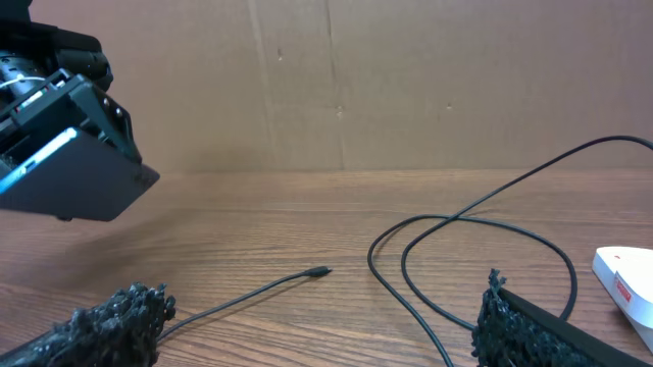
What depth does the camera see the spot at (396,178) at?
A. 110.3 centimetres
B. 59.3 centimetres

B.

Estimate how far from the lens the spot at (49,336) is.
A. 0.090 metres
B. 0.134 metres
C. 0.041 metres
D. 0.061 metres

D.

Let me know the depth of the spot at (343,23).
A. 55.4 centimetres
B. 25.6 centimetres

A.

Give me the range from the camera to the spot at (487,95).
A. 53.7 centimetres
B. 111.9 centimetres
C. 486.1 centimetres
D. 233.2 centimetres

A.

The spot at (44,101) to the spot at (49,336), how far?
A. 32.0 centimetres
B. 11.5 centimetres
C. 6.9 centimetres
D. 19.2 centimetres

A.

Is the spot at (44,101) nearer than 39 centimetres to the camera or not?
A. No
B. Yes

B.

